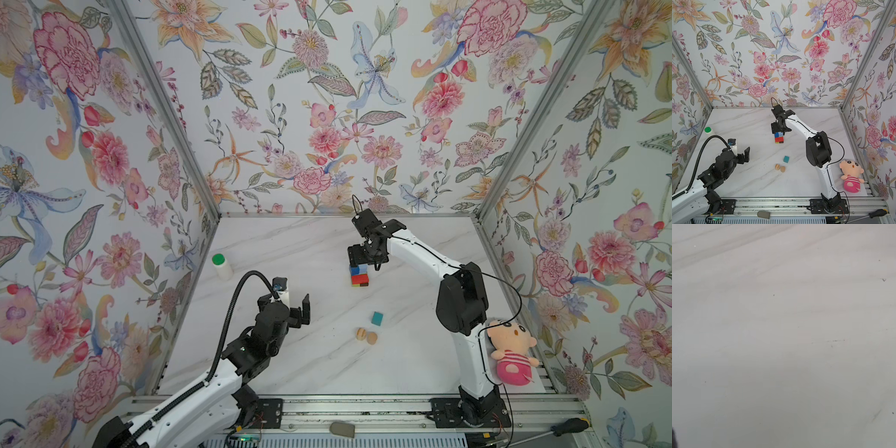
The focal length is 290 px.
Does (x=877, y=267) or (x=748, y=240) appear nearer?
(x=877, y=267)

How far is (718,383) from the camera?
28.2cm

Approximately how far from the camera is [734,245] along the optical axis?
0.37m

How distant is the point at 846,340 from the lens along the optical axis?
29.4 cm

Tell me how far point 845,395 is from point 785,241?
0.20m

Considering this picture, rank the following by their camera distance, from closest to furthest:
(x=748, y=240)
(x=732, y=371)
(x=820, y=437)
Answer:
(x=820, y=437), (x=732, y=371), (x=748, y=240)

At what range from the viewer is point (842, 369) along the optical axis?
0.28 m

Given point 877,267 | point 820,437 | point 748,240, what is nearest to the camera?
point 820,437

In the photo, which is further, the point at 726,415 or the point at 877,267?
the point at 877,267

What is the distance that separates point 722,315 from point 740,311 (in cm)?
1.9

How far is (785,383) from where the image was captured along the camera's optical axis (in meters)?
0.28

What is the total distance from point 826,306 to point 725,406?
0.442 feet

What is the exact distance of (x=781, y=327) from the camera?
30.6cm

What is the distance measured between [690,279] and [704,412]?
14.6cm

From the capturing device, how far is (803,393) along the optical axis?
27.1 cm

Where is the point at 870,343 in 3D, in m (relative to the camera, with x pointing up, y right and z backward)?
(-0.006, 0.088, -0.291)

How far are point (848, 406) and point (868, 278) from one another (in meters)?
0.14

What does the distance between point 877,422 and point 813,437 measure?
5.6 cm

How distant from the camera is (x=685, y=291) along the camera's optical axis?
1.099 ft

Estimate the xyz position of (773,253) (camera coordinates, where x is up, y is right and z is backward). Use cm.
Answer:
(9.8, -1.2, -35.9)

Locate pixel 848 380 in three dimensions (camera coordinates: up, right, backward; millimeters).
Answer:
(-36, 61, -274)

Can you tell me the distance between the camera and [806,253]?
1.169 feet
